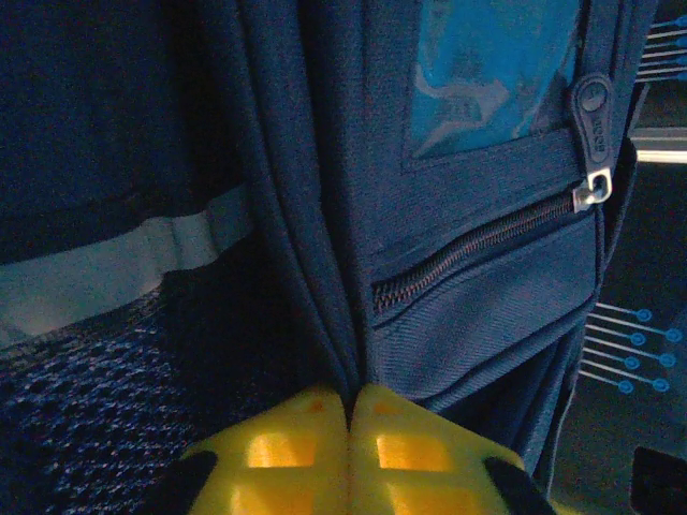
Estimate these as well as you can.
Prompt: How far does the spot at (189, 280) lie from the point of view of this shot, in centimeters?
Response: 9.3 centimeters

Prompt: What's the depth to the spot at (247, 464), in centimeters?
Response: 6.3 centimeters

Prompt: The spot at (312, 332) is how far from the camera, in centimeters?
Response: 9.1 centimeters

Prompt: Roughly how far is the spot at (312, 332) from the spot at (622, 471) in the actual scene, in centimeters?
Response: 73.8 centimeters

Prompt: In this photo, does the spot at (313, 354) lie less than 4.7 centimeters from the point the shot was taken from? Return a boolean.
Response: false

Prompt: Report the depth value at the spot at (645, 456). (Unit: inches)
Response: 10.8 inches

